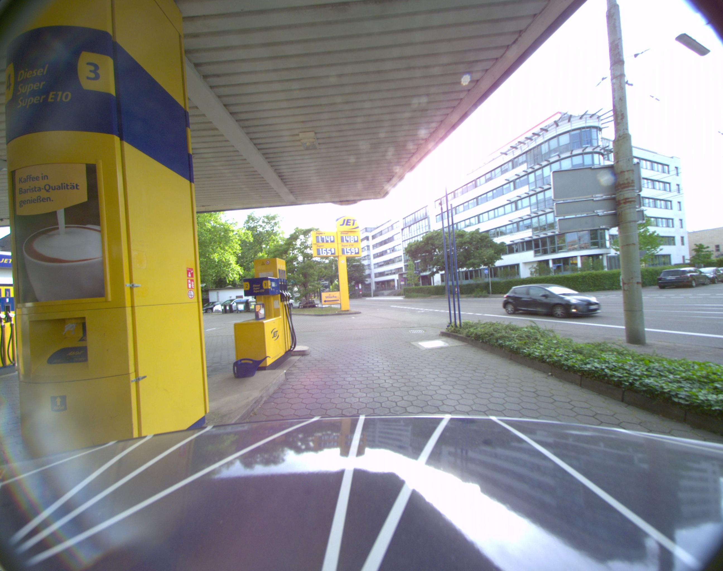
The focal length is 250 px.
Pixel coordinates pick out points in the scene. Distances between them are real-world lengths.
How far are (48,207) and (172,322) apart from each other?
1.16m

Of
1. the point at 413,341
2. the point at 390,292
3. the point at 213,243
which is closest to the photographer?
the point at 413,341

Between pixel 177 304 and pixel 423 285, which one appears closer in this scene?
pixel 177 304

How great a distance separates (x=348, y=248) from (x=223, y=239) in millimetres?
26483

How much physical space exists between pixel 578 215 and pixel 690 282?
25.3 metres

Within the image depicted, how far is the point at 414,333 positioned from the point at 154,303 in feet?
29.7

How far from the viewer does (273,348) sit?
5104 millimetres

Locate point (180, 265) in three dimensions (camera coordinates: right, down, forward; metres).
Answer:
(-1.85, -0.23, 2.58)

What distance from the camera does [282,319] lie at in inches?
228

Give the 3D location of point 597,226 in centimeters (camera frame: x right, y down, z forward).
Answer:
(577, -151, 623)

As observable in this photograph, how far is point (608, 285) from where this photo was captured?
2356cm

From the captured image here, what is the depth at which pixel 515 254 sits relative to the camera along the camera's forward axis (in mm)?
37866

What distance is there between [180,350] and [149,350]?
0.35 m

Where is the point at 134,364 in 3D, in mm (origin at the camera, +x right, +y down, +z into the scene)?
(-1799, 601, 1999)

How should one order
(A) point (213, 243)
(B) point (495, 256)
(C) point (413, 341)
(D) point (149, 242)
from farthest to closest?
(A) point (213, 243) → (B) point (495, 256) → (C) point (413, 341) → (D) point (149, 242)

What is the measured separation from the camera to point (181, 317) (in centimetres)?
252

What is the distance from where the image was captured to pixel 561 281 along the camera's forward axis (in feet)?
82.8

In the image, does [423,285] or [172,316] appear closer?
[172,316]

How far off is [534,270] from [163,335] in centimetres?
4308

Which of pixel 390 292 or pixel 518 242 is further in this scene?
pixel 390 292

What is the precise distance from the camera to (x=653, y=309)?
1198 cm

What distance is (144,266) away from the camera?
2158mm

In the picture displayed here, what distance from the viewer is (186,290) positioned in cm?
263
